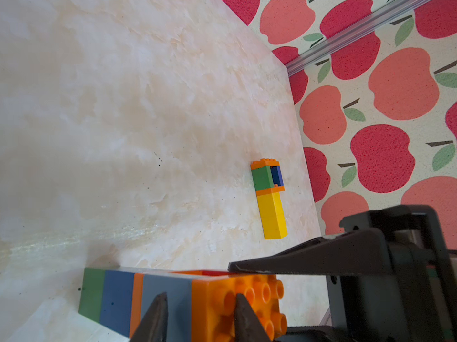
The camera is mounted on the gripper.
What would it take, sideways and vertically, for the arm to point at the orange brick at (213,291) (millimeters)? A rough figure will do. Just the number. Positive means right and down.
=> [+6, -11]
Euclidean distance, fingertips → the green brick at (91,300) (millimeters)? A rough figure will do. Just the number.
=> 106
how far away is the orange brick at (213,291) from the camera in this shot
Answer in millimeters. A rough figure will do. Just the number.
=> 88
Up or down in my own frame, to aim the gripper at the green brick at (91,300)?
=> down
